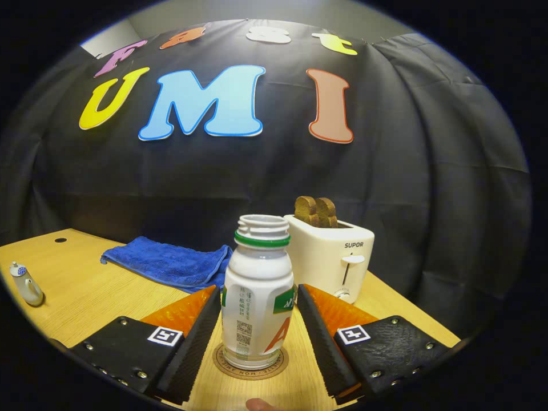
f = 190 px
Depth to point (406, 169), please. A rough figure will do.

48 centimeters.

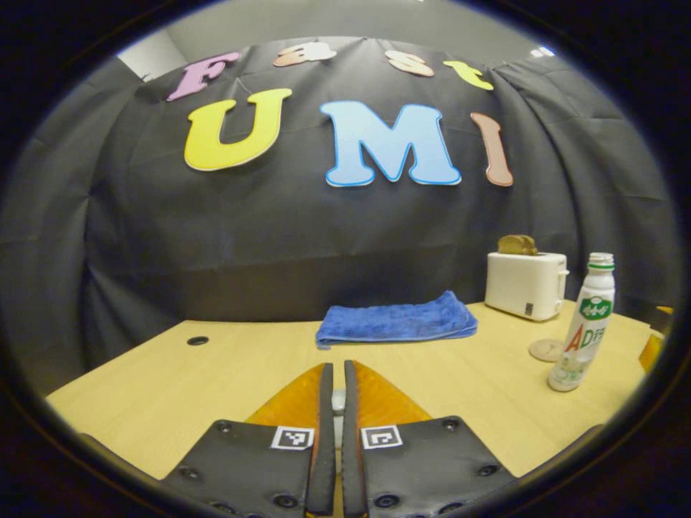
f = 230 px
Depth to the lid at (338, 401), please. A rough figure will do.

8 centimeters.

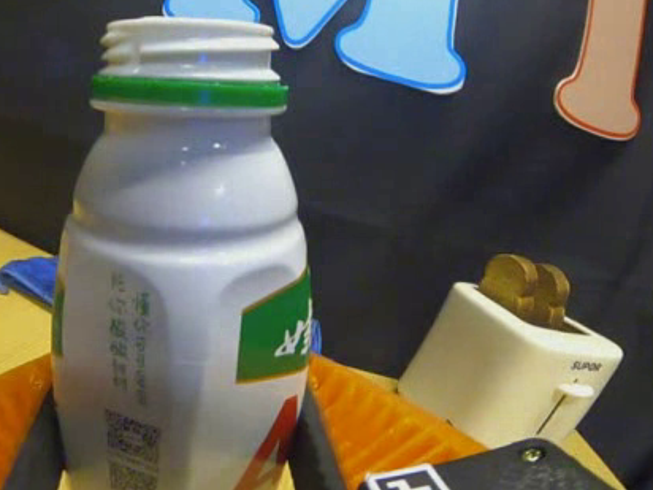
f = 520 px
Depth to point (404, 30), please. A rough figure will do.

51 centimeters.

